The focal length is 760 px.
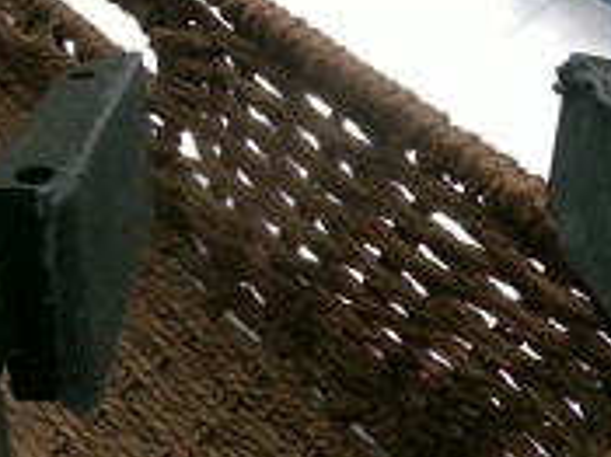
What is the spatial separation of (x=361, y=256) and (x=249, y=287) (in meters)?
0.069

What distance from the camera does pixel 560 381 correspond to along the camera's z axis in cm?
15.6

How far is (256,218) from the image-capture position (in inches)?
7.99

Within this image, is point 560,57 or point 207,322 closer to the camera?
point 207,322

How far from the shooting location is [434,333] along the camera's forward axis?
175 millimetres

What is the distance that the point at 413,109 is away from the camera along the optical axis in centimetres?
14.8

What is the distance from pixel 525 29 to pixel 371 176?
219 mm

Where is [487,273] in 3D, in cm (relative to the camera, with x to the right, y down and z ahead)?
(3.7, 0.9, 15.5)

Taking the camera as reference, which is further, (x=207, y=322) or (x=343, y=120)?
(x=207, y=322)

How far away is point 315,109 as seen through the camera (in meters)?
0.169

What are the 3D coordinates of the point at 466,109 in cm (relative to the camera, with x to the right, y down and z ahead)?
(6.7, -5.0, 31.4)

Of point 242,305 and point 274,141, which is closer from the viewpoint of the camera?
point 274,141

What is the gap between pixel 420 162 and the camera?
15.0 centimetres

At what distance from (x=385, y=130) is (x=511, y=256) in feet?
0.115

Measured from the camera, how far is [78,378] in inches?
3.40

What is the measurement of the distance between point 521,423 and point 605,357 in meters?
0.034

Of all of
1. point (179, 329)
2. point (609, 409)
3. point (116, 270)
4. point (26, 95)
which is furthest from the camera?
point (26, 95)

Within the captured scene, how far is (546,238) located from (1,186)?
9.7 cm

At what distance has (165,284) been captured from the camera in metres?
0.250

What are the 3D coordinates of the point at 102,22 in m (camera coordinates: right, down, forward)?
(-0.087, -0.089, 0.321)

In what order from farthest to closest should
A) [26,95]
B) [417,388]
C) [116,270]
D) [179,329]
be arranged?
[26,95] > [179,329] > [417,388] > [116,270]

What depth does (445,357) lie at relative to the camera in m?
0.177

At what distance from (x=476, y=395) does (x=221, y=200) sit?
86 millimetres
